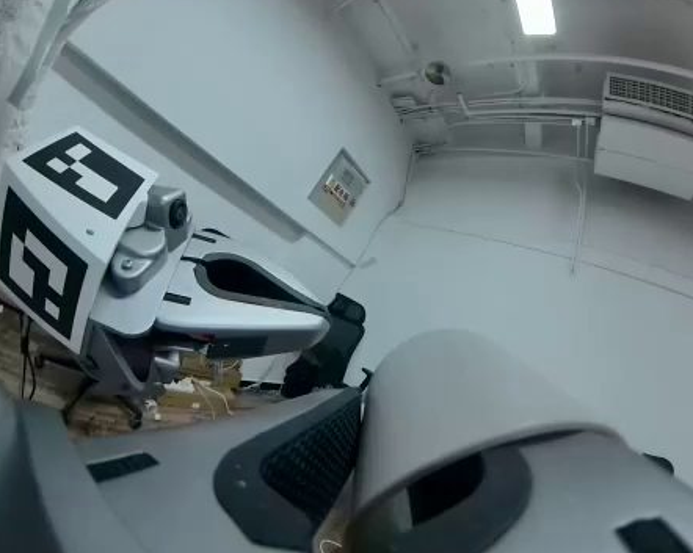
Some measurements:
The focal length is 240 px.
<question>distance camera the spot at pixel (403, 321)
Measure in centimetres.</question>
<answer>191.6</answer>
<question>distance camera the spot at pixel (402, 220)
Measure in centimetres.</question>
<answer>240.3</answer>
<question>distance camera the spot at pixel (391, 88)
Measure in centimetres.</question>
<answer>192.7</answer>
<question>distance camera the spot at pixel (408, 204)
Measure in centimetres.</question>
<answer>243.6</answer>
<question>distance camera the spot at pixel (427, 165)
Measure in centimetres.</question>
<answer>250.4</answer>
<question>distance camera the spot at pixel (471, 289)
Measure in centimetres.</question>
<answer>167.9</answer>
